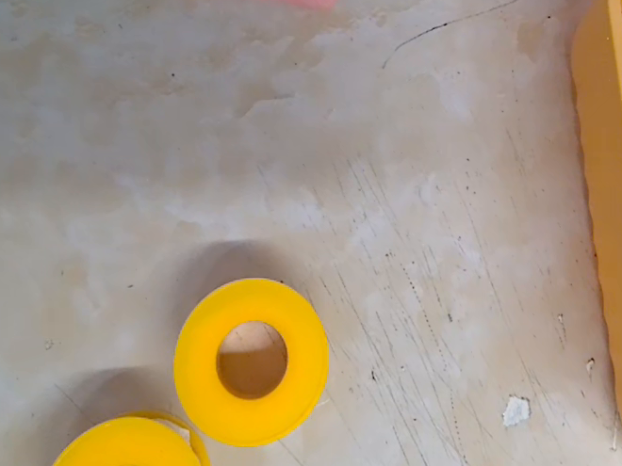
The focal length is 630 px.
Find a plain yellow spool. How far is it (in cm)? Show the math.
Location: (247, 421)
Opposite edges: (173, 362), (328, 362)
Apparent size = 328 − 173 = 155 px
Actual size ≈ 5.6 cm
Distance from the camera = focal length × actual size ÷ apparent size = 630 × 5.6 ÷ 155 = 22.8 cm
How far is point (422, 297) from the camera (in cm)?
27.7
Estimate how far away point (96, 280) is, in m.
0.257
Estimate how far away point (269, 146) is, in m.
0.281
